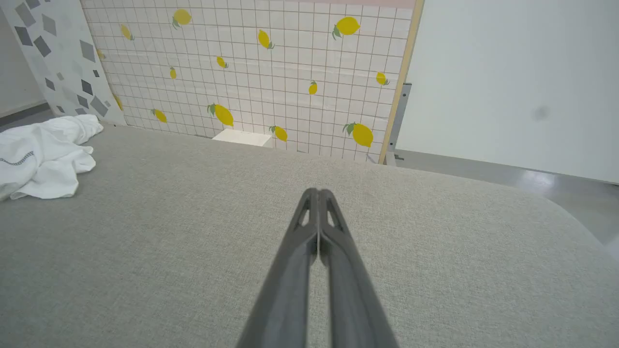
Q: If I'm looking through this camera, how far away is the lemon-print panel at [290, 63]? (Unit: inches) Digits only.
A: 33.2
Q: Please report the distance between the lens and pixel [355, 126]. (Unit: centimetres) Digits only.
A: 91.0
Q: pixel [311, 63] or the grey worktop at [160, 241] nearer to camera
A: grey worktop at [160, 241]
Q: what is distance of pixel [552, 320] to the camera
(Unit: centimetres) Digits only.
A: 21.2
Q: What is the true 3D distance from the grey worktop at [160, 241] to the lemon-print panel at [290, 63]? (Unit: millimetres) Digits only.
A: 751
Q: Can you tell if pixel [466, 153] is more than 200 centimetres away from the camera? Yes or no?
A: No
